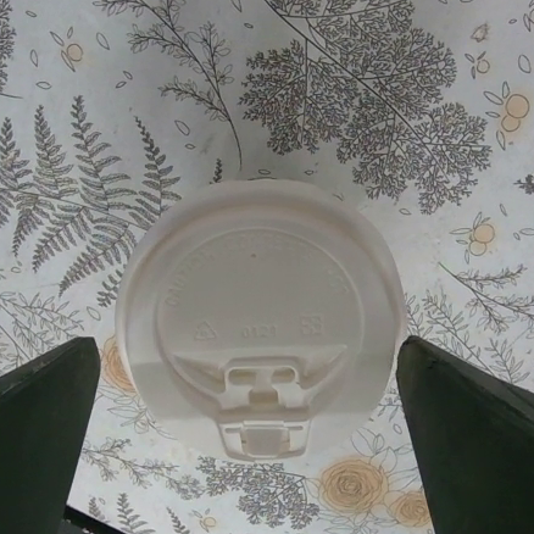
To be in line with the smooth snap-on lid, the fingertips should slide 5 mm to the right.
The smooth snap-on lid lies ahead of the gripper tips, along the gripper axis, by 10 mm.
